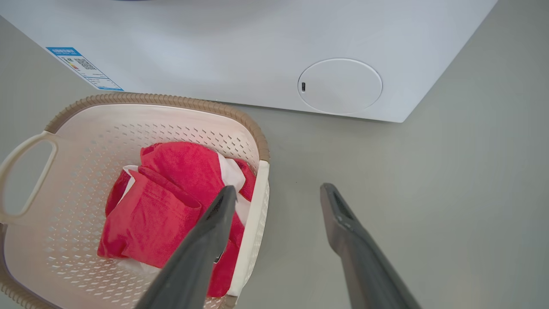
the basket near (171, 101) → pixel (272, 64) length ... 12.8 cm
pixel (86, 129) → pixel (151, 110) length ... 10.6 cm
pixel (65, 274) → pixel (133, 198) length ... 11.9 cm
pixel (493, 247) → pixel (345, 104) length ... 28.4 cm
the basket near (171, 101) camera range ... 23.3 cm
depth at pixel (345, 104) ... 31.3 cm
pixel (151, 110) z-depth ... 25.3 cm
